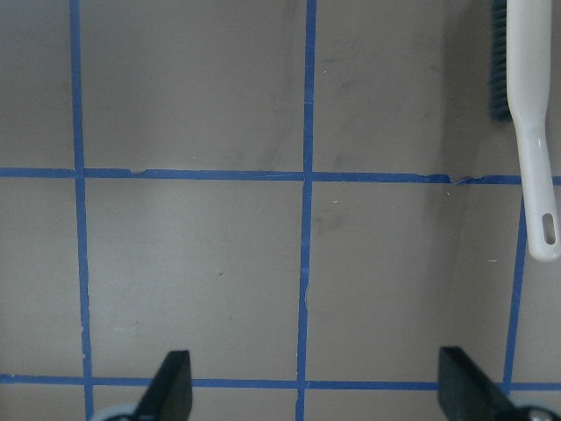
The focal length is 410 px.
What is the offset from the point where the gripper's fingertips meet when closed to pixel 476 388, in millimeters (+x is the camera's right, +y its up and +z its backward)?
(45, 7, 42)

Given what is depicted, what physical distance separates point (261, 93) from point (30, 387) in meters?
0.43

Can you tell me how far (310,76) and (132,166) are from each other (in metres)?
0.21

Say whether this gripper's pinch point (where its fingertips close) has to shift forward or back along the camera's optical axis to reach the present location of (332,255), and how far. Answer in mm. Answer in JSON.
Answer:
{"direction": "forward", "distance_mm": 288}

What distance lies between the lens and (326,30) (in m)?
0.42

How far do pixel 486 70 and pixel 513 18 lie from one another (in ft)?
0.20

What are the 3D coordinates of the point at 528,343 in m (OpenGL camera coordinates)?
(0.277, -0.155, -0.461)

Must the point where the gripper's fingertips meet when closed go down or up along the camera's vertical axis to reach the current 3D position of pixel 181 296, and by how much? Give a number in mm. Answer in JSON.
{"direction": "down", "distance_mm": 39}

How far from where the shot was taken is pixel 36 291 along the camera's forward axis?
453 mm

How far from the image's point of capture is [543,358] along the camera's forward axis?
18.25 inches

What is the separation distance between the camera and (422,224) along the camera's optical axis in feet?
1.46

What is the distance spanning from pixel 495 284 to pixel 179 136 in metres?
0.38

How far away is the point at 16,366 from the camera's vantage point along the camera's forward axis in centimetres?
46.5

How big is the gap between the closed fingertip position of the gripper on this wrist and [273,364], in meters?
0.33

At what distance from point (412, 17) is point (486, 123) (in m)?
0.14

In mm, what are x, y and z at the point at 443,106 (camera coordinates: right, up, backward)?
(167, 107, -427)

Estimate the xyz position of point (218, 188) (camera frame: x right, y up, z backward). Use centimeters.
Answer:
(-7.2, 2.1, -43.8)

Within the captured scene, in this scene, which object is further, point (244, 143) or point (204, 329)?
point (204, 329)

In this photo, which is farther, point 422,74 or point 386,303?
point 386,303

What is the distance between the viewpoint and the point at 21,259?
0.45 metres

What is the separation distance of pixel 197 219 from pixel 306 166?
13.2cm

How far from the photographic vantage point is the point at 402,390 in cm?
46.9

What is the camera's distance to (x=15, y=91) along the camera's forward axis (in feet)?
1.38

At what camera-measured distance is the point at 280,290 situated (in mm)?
453

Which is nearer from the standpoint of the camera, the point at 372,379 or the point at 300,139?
the point at 300,139
